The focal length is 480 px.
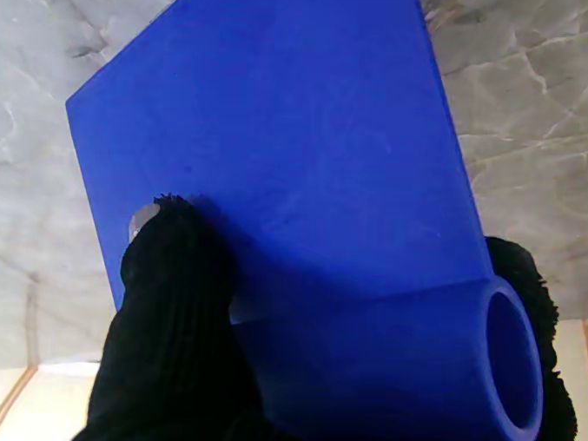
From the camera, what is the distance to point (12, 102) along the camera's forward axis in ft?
0.511

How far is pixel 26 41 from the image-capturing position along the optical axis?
5.25 inches

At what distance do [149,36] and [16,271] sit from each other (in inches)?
9.16

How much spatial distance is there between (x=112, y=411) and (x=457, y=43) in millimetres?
111

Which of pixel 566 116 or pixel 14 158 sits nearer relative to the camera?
pixel 566 116

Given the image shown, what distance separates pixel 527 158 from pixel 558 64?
0.040 m

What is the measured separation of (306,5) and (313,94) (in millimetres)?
15

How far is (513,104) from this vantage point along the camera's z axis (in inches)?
5.36

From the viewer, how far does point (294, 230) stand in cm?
9.3

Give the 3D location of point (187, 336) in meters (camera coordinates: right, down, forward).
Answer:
(-0.017, 0.018, 0.075)

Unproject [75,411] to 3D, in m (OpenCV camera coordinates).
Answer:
(-0.240, 0.211, 0.520)

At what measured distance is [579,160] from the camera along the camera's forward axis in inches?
6.09

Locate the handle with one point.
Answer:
[417, 366]

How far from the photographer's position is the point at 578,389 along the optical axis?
0.267 metres

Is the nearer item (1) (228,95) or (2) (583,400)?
(1) (228,95)

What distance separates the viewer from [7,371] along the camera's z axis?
607mm

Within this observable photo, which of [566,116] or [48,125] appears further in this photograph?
[48,125]

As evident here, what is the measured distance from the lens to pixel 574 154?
0.500 ft
